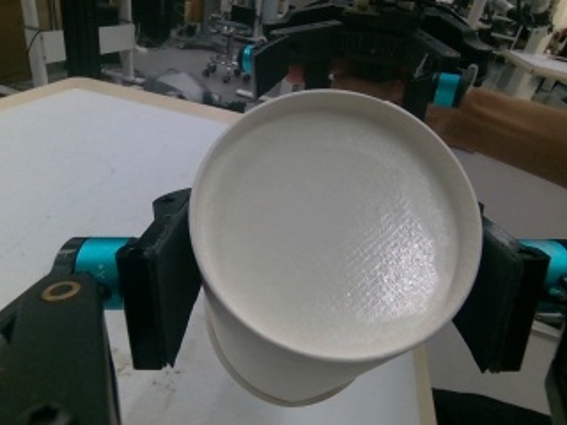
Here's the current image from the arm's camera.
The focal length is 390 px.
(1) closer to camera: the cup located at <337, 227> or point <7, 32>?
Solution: the cup located at <337, 227>
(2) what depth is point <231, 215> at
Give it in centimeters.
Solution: 8.8 centimeters
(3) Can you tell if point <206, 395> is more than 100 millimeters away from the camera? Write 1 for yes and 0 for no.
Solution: 1
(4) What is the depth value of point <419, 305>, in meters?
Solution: 0.080 meters
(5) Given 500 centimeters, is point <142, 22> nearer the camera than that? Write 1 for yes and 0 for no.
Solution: 1
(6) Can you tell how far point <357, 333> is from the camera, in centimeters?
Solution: 7.8 centimeters
